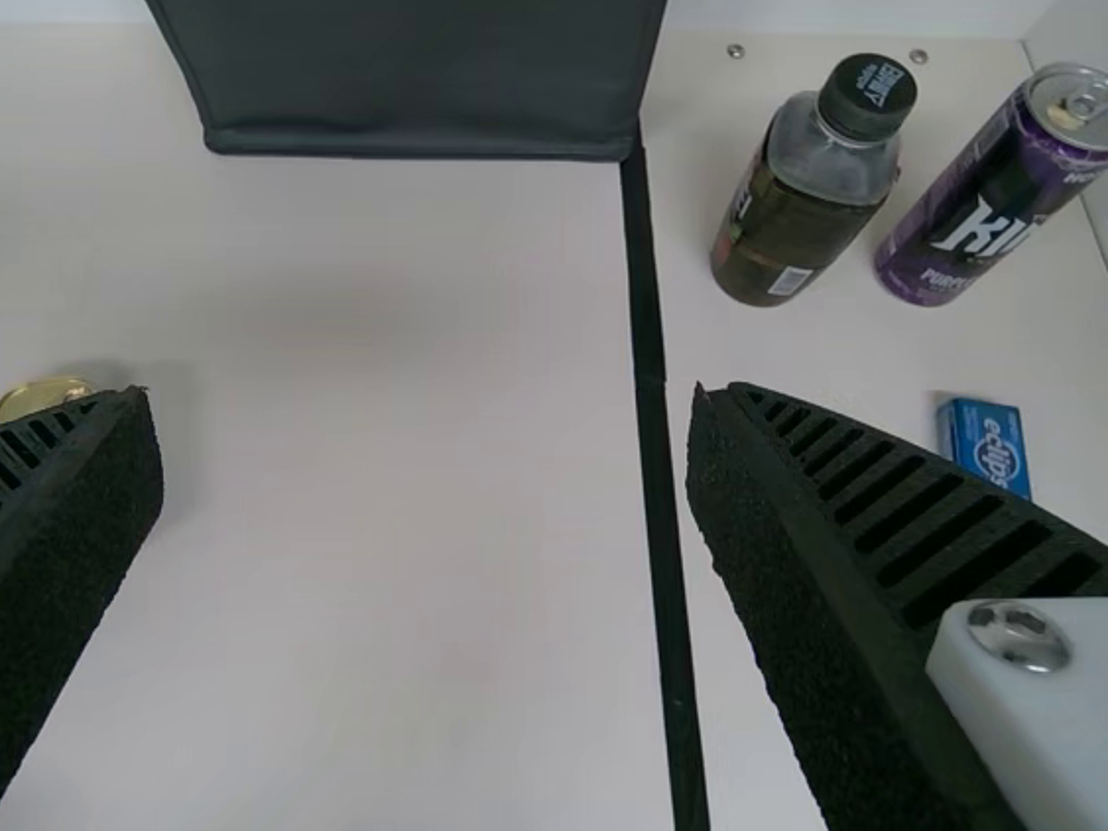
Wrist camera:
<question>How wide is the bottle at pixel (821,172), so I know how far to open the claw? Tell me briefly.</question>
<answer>The span of the bottle at pixel (821,172) from edge to edge is 65 millimeters.</answer>
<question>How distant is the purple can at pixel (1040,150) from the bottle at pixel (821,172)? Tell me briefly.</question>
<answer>The bottle at pixel (821,172) and the purple can at pixel (1040,150) are 104 millimeters apart.</answer>
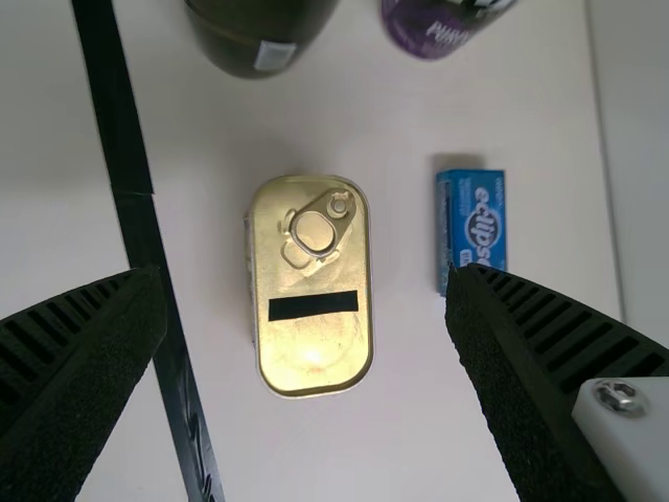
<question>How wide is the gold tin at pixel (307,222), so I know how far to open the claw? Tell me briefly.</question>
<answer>The span of the gold tin at pixel (307,222) from edge to edge is 54 millimeters.</answer>
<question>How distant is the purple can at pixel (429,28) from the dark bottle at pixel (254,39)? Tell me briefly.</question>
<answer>The dark bottle at pixel (254,39) and the purple can at pixel (429,28) are 102 millimeters apart.</answer>
